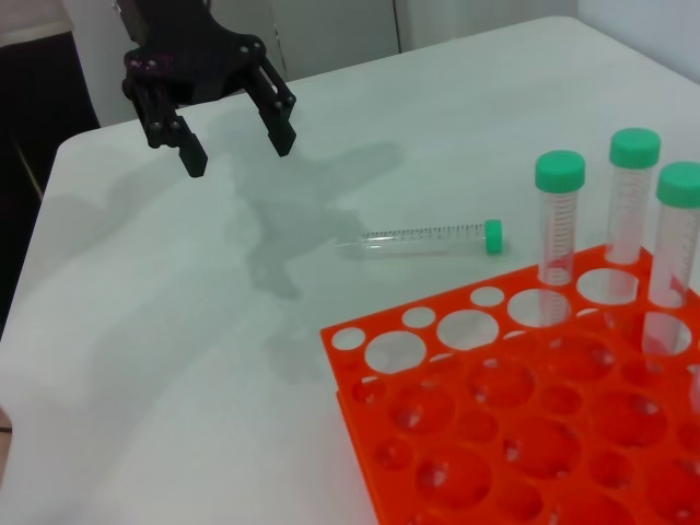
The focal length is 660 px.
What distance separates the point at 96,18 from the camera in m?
1.44

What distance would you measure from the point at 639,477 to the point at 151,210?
0.45 metres

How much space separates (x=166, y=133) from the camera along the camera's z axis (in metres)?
0.37

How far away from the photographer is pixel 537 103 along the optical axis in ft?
2.03

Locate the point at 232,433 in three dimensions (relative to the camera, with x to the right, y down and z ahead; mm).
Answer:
(-69, 94, 368)

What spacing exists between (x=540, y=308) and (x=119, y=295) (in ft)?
1.00

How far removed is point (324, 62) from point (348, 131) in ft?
3.58

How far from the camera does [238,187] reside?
581mm

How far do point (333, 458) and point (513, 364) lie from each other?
0.368 feet

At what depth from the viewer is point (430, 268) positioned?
455 millimetres

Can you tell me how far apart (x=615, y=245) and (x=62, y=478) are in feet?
1.02

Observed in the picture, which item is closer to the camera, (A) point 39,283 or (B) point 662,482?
(B) point 662,482

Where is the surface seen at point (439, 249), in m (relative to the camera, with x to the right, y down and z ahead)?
(0.058, -0.010, 0.471)

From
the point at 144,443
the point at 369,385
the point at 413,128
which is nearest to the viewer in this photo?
the point at 369,385

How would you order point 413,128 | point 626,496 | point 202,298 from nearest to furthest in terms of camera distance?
point 626,496 → point 202,298 → point 413,128

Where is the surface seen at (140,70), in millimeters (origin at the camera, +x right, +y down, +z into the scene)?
(-118, -105, 363)

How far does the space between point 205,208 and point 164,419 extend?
0.741 feet

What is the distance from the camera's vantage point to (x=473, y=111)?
63.0cm

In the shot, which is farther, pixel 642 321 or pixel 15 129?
pixel 15 129

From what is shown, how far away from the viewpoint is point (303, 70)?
5.453 ft

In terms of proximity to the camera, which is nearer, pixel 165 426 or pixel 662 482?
pixel 662 482

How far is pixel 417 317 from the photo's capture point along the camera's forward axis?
12.98 inches

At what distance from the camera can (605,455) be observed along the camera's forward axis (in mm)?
253
